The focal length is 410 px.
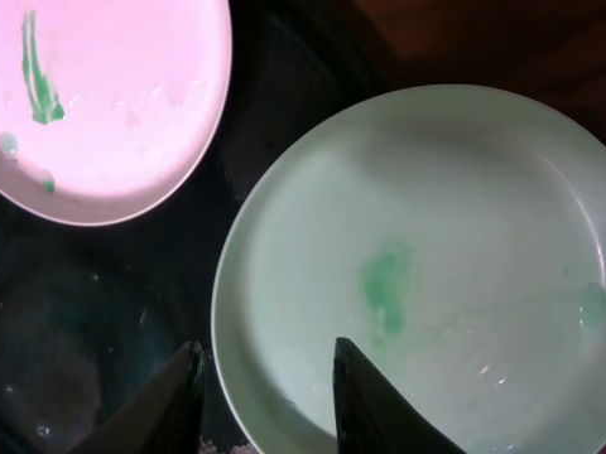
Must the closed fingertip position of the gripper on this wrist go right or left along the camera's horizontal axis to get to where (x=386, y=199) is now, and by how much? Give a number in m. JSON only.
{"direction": "right", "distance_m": 0.044}

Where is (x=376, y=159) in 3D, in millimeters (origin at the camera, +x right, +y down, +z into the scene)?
(29, -27, 167)

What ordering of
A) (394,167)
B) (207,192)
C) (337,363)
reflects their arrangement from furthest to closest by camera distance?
1. (207,192)
2. (394,167)
3. (337,363)

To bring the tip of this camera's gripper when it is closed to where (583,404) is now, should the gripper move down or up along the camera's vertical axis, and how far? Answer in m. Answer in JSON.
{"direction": "down", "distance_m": 0.041}

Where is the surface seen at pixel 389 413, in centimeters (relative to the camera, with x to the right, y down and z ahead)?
(1.3, 2.9, 6.5)

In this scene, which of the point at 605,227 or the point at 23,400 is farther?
the point at 23,400

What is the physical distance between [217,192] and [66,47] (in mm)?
112

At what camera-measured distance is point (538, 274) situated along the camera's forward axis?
18.3 cm

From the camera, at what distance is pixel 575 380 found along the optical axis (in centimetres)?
18.7

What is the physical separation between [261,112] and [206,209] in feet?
0.195

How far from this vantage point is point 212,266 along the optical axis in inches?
8.81

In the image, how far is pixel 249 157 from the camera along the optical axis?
0.694ft

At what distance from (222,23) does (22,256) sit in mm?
192

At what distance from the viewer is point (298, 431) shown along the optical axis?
0.179m

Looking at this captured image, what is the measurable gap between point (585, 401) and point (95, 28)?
288 mm

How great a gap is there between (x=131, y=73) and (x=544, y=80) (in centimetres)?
19.6

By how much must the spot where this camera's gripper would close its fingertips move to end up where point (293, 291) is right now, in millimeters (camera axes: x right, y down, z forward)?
(5, -7, 82)

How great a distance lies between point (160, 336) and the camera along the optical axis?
0.771ft

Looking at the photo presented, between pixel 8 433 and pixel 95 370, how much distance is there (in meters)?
0.095

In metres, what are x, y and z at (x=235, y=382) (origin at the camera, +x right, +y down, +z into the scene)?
(-0.029, 0.066, 0.171)

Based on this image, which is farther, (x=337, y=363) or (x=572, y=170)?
(x=572, y=170)

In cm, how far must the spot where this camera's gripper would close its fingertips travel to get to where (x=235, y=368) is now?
8.3

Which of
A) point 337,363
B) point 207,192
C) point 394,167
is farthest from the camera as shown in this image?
point 207,192

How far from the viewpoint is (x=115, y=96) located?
8.20 inches

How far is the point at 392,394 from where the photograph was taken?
0.233 ft

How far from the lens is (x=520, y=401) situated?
0.633ft

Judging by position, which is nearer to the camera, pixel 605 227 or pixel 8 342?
pixel 605 227
